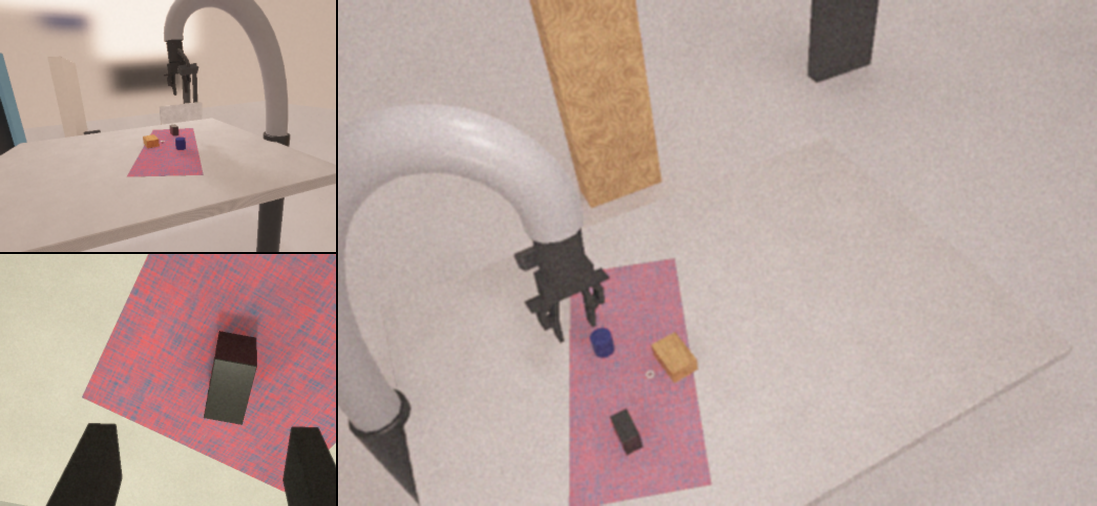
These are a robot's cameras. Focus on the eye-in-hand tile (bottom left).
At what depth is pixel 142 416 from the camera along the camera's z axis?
347 mm

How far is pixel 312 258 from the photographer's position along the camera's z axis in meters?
0.247

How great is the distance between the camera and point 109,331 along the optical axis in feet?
1.007

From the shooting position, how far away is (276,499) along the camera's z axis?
0.375 metres

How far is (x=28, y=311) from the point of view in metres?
0.310

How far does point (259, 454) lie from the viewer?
348 millimetres

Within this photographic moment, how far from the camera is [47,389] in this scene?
350mm

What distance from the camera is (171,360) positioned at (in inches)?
12.24
